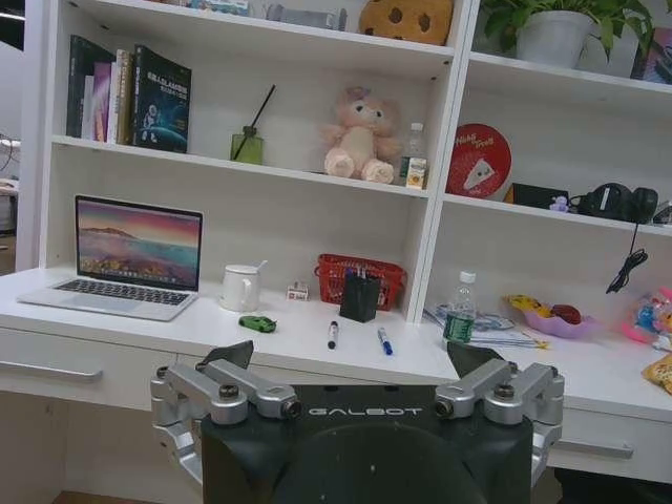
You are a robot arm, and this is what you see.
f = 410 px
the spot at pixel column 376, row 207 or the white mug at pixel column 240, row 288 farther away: The spot at pixel column 376, row 207.
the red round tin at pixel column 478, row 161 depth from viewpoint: 86.0 cm.
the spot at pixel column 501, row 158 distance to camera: 86.0 cm.
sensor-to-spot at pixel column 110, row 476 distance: 93.4 cm.
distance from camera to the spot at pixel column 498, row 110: 88.4 cm.
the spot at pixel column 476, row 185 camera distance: 86.7 cm.
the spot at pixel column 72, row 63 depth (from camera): 75.2 cm.
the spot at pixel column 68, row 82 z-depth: 75.7 cm.
